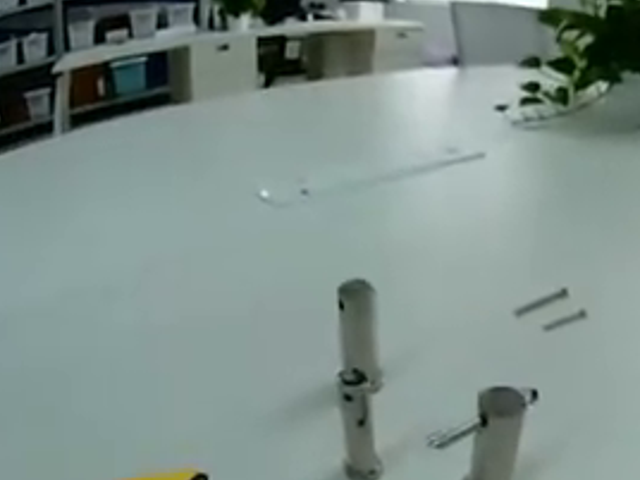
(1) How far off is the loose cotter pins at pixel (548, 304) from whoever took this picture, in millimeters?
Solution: around 336 mm
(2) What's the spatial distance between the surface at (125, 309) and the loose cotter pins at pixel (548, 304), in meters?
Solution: around 0.322 m
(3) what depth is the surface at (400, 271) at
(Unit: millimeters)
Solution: around 393 mm
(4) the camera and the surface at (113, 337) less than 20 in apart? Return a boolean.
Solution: true
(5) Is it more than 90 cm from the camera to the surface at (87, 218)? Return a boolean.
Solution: false
